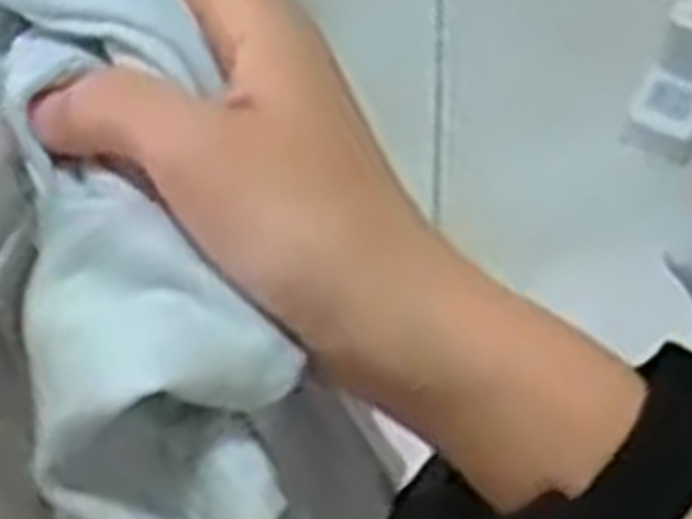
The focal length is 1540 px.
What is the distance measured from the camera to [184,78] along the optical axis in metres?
0.371

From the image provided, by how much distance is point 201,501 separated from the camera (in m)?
0.366

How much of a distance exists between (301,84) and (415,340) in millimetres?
68

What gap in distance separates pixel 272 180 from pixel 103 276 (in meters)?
0.044

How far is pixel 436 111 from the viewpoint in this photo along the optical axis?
1.263 meters

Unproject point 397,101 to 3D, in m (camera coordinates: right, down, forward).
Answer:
(0.042, -0.130, 1.264)

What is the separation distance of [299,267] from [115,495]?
0.073 metres

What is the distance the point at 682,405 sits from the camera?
36.6cm

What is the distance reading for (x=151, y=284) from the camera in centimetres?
34.8

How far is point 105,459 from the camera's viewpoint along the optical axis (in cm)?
36.6

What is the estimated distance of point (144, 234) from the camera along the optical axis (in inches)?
13.82

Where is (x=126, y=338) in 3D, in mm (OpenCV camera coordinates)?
(-49, 17, 341)

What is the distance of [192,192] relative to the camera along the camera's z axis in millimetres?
349

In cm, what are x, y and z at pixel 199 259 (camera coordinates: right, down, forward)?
(-3.3, 0.0, 35.2)

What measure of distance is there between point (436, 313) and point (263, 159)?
0.053m

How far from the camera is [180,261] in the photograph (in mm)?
351

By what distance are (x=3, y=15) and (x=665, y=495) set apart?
0.663ft
